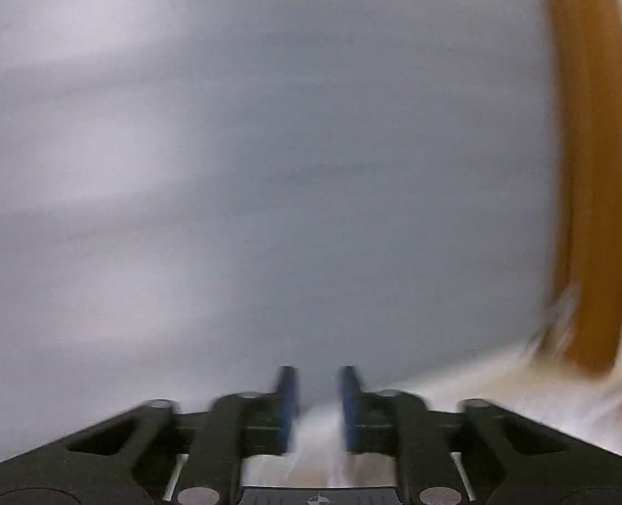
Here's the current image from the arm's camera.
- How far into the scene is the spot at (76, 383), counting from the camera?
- 27.7 cm
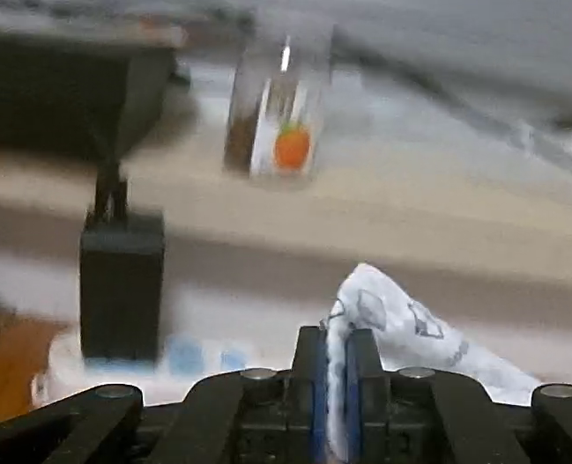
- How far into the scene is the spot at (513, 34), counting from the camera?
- 40.7 cm
